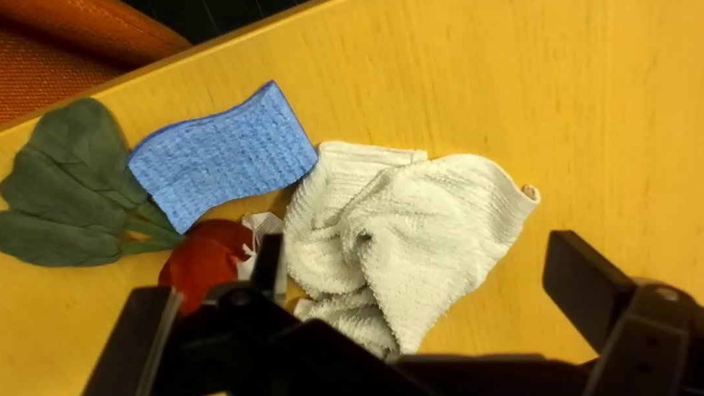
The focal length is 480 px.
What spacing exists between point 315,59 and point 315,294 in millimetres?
180

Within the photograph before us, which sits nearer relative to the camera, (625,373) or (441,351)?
(625,373)

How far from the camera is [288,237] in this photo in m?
0.33

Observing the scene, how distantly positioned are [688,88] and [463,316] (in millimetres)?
264

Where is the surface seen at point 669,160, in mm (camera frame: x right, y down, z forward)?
(271, -32, 422)

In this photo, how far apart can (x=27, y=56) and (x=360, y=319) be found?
1.584ft

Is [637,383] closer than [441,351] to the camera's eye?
Yes

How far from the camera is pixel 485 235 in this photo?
38.6cm

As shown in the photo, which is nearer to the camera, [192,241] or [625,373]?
[625,373]

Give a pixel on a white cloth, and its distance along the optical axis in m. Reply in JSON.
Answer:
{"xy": [417, 226], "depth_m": 0.351}

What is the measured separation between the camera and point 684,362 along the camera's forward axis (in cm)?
9.3

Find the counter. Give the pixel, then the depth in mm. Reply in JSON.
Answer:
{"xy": [619, 94], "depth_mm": 379}

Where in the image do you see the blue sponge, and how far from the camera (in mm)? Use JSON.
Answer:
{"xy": [223, 156], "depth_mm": 309}

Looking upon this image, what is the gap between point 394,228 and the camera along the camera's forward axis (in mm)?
343

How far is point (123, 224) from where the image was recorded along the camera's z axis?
319 mm

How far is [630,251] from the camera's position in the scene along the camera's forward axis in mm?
467

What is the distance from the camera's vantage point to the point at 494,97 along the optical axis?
0.36 meters

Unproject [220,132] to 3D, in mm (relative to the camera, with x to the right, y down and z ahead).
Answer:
(-83, -41, 301)

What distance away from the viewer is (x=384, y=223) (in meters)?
0.34

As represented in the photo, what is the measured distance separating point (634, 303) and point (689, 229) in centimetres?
43.0
